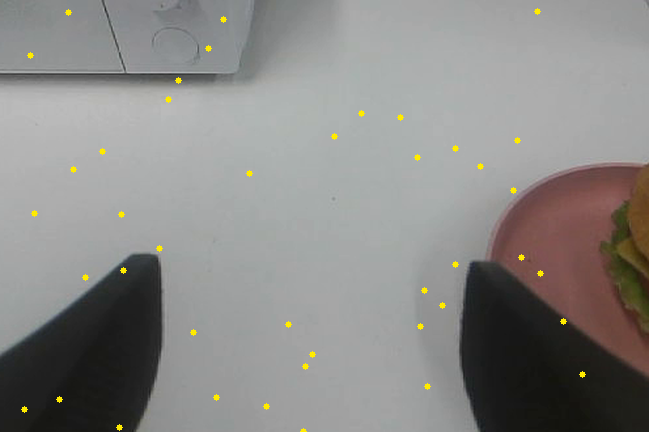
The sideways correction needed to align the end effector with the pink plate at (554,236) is 5.8 inches to the right.
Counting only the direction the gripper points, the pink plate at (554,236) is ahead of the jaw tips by 10.4 inches.
